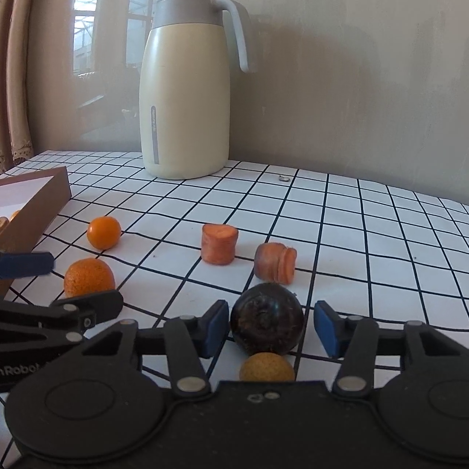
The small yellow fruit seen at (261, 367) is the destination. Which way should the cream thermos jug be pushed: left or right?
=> right
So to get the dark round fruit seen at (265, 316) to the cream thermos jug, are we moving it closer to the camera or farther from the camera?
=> farther
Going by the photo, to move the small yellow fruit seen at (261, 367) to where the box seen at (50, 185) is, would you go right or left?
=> left
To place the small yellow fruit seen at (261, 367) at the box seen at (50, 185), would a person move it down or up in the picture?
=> up
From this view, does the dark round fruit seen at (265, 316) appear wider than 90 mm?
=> no
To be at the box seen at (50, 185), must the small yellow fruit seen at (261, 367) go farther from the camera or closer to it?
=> farther
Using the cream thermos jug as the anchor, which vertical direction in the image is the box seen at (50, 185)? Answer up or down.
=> down
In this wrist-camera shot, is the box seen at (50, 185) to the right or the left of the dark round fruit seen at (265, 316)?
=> left
